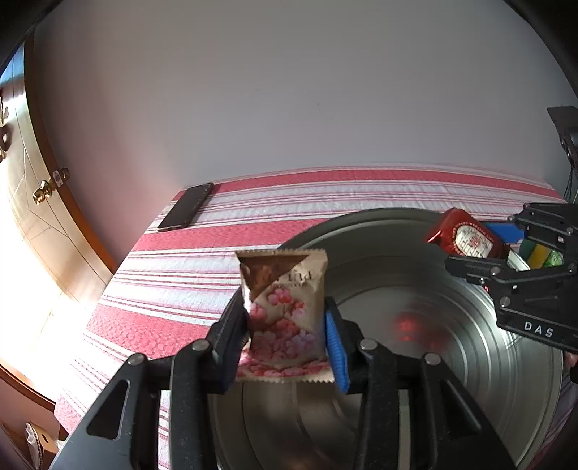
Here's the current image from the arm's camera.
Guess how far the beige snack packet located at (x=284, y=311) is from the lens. 9.5cm
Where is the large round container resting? It is on a cloth-covered table in a room with plain pale walls.
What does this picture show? A black robotic gripper holds a beige and pink packet over a large round grey container, while another black arm at the right holds a reddish item.
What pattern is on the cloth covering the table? Red and white stripes
